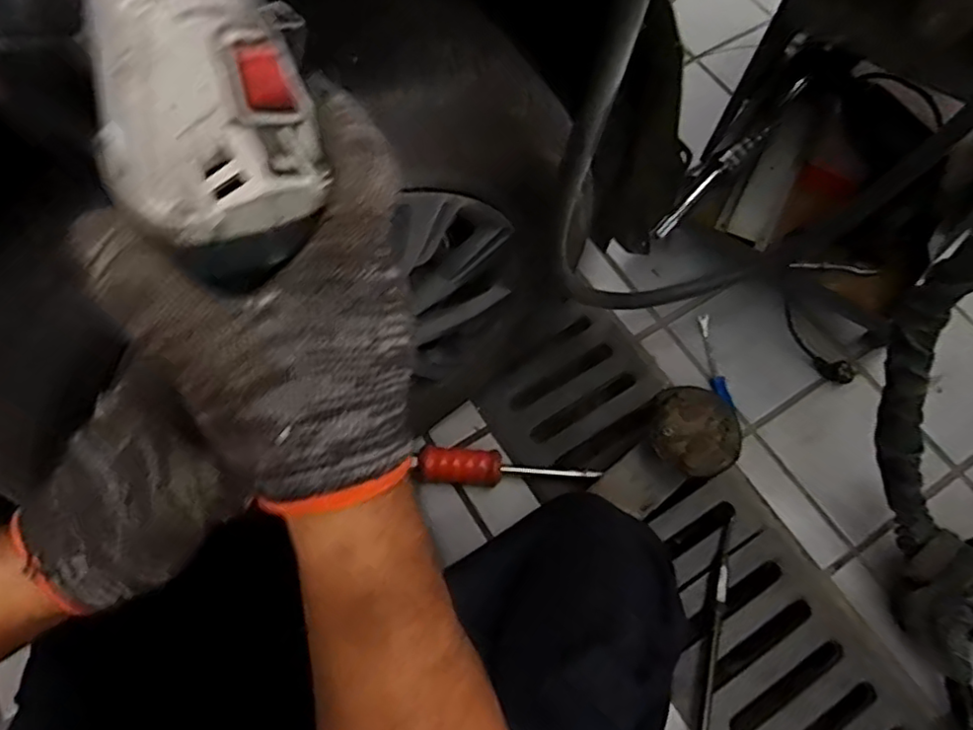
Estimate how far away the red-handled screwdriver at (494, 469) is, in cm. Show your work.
Edges: (411, 463), (601, 476)
True size across the view ~ 26.9 cm
Size in the image = sqrt((601 - 411)**2 + (476 - 463)**2) = 190 px
Focal length ~ 640 px
Distance = focal length * true size / size in the image = 640 * 26.9 / 190 = 90.6 cm
